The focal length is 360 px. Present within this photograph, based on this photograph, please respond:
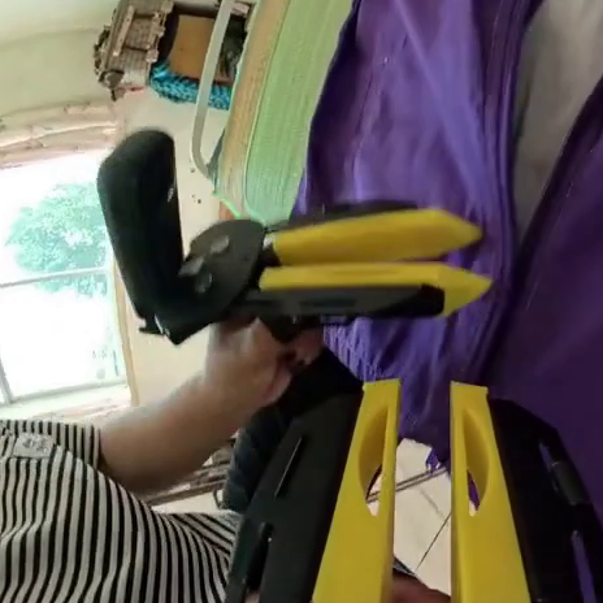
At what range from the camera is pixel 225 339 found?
23.6cm

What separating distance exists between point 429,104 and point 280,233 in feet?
0.485

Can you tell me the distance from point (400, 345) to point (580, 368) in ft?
0.455

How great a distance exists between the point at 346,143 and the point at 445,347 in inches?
9.23

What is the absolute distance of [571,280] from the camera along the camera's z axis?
13.9 cm

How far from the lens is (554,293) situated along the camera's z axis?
0.147 metres

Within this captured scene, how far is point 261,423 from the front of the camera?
0.420 meters

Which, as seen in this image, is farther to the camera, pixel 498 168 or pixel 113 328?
pixel 113 328

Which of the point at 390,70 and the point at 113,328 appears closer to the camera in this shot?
the point at 390,70

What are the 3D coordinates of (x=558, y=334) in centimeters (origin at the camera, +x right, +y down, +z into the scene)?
(12.2, 1.1, 14.4)

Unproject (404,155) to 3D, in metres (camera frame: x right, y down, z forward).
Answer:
(0.071, -0.114, 0.265)

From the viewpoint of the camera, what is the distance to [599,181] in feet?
0.399

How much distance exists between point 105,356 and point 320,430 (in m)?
3.616

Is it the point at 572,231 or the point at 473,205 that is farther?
the point at 473,205

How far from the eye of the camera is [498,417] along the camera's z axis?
0.085m

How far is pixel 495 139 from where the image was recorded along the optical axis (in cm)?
17.9

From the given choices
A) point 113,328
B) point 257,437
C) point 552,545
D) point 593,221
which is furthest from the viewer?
point 113,328

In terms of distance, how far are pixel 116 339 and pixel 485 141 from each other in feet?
11.463

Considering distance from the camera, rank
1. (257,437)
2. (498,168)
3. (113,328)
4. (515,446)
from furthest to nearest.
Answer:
(113,328) > (257,437) > (498,168) > (515,446)

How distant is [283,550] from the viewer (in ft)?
0.206

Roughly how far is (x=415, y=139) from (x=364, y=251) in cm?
12.2

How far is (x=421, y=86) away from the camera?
25.0 centimetres

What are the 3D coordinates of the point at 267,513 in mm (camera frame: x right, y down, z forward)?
(-10, 45, 72)
